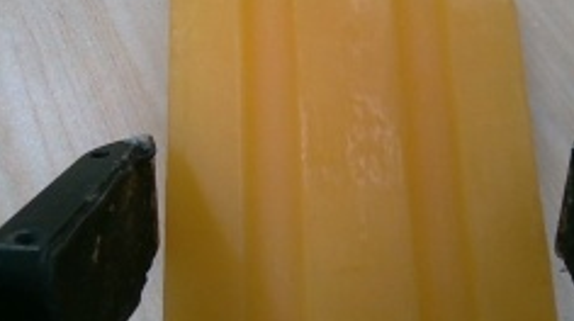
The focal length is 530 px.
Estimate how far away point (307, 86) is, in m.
0.108
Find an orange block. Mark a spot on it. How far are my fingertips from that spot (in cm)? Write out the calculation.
Where the fingertips would meet: at (347, 156), depth: about 11.2 cm
Orange block: at (356, 173), depth: about 10.4 cm
Ahead = object depth - fingertip depth = 10.4 - 11.2 = -0.8 cm
Right of the fingertips: about 0.1 cm
Down from the fingertips: about 0.3 cm
Total distance = sqrt(ahead^2 + right^2 + down^2) = sqrt((-0.8)^2 + 0.1^2 + 0.3^2) = 0.9 cm
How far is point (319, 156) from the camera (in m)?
0.105
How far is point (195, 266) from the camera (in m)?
0.099
